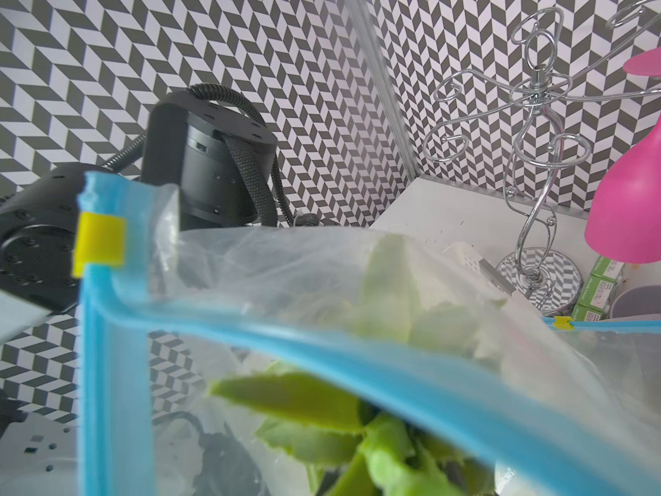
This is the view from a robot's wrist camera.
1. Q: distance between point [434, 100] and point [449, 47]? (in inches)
5
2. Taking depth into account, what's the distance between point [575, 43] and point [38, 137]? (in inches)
30
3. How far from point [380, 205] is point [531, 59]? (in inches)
20
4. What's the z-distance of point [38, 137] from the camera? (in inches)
18
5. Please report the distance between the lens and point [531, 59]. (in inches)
16
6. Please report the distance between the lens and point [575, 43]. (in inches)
14
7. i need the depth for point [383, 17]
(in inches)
23
